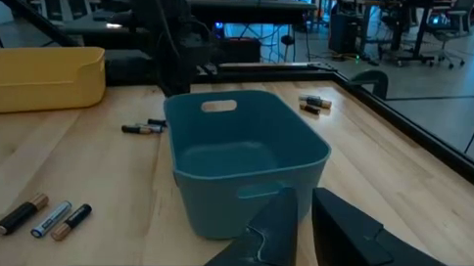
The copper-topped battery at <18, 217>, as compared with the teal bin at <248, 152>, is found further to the left in the image.
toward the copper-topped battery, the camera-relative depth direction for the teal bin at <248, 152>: closer
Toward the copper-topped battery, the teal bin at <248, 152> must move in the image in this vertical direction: down.
